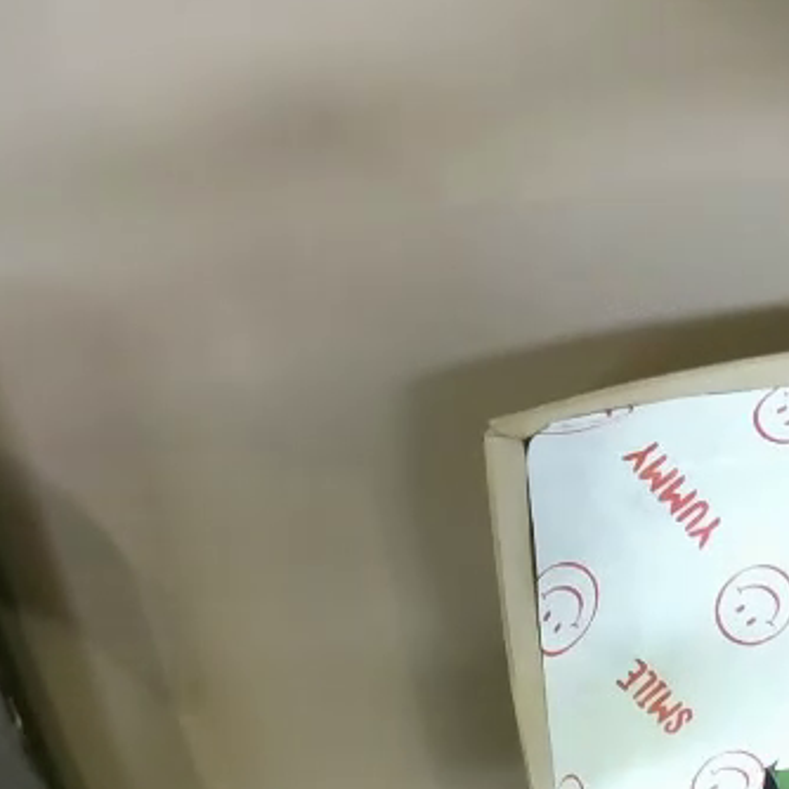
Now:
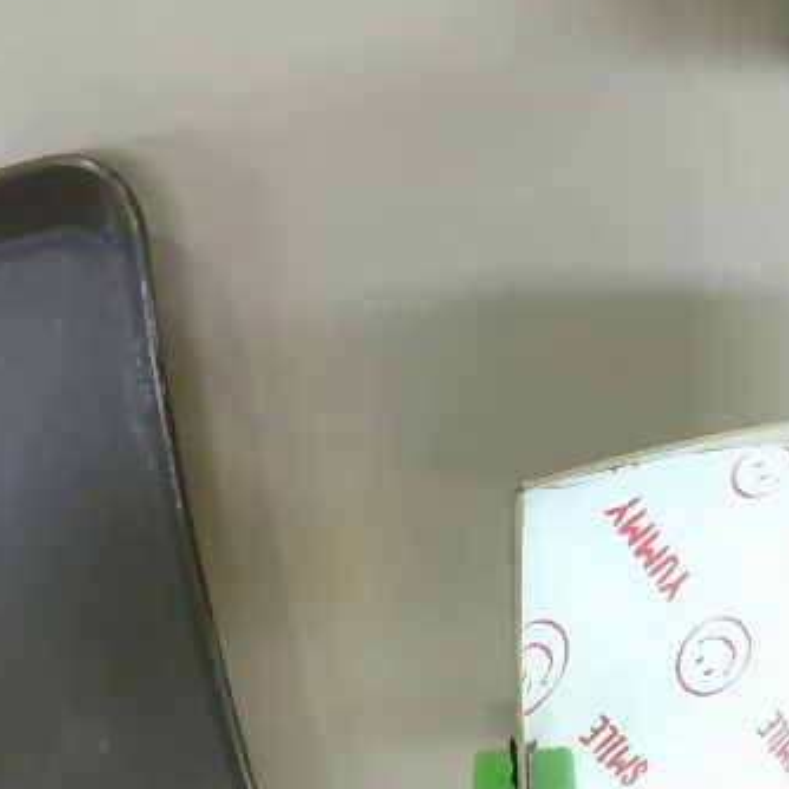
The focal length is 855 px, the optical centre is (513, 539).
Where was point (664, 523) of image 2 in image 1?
moved
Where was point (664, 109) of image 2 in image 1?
[772, 168]
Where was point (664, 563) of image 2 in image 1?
moved
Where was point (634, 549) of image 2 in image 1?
moved
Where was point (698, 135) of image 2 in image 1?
out of view
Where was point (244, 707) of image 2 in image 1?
out of view
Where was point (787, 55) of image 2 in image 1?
out of view
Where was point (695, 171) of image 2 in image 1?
out of view
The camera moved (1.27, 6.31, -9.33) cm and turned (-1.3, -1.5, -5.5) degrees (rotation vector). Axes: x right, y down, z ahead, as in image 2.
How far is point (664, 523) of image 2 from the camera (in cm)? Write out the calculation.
In image 1: it moved, so can't triangulate
Estimated depth ≈ 14.4 cm
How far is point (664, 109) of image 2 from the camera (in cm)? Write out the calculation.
In image 1: (772, 168)
Lens distortion: too large to triangulate
Estimated depth ≈ 23.5 cm
